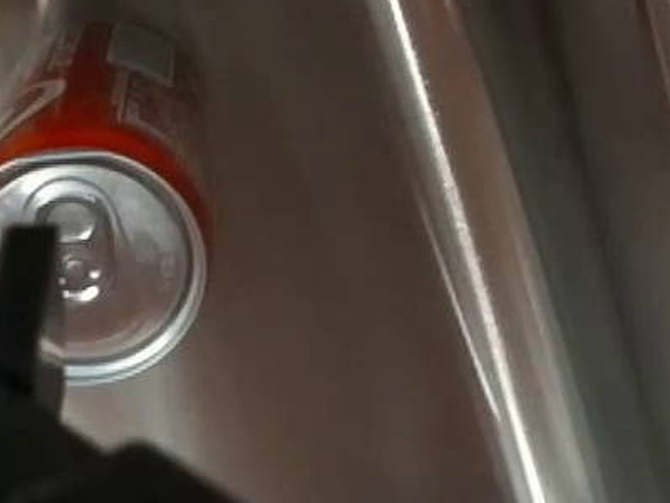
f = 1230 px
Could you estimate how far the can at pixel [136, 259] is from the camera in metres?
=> 0.250 meters
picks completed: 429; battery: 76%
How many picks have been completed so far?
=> 429 picks
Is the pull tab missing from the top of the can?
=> No, the tab is still on.
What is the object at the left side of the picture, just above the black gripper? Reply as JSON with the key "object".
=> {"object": "drink can"}
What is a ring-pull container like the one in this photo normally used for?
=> It is normally used to hold a drink.
